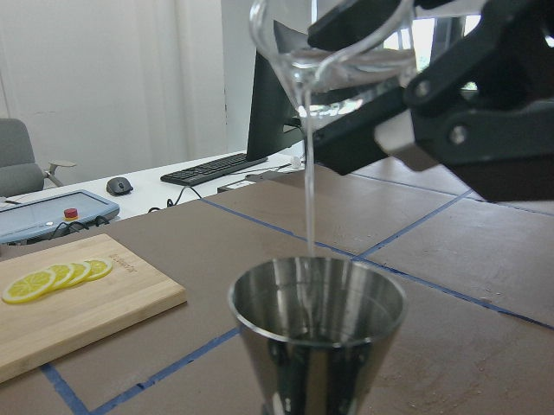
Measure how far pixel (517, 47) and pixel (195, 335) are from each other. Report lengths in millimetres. 387 mm
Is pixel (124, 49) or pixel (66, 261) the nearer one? pixel (66, 261)
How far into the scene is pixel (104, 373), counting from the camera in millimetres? 372 mm
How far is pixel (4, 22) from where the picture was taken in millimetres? 2070 mm
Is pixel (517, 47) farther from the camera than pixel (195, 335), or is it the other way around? pixel (195, 335)
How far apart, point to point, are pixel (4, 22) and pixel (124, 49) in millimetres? 663 mm
